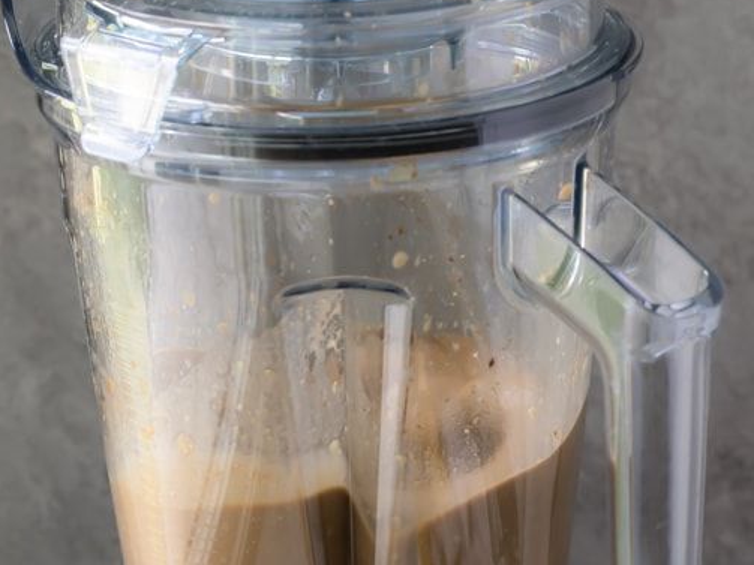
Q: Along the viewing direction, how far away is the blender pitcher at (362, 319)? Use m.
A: 0.902 m
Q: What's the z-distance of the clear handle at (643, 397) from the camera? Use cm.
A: 86.0 cm
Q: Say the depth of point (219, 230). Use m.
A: 0.894 m
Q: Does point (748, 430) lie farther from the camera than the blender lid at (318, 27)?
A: yes
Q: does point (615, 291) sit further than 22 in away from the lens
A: yes
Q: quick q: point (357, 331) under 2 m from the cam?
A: yes
